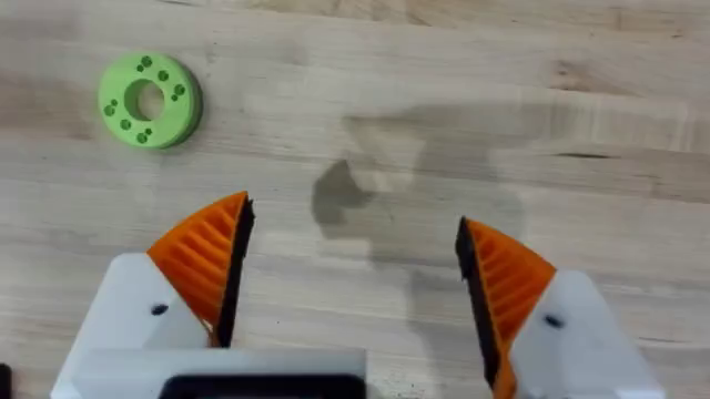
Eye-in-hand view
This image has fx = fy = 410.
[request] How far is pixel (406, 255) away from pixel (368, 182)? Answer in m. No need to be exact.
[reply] about 0.08 m
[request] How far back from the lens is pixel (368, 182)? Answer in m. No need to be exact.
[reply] about 0.40 m
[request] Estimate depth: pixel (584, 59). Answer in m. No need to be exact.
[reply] about 0.38 m
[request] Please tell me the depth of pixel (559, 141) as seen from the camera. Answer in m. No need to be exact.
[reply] about 0.39 m
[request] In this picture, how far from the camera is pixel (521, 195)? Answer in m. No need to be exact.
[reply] about 0.39 m
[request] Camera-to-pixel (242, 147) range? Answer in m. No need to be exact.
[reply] about 0.39 m
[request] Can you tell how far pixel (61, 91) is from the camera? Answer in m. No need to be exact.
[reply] about 0.39 m
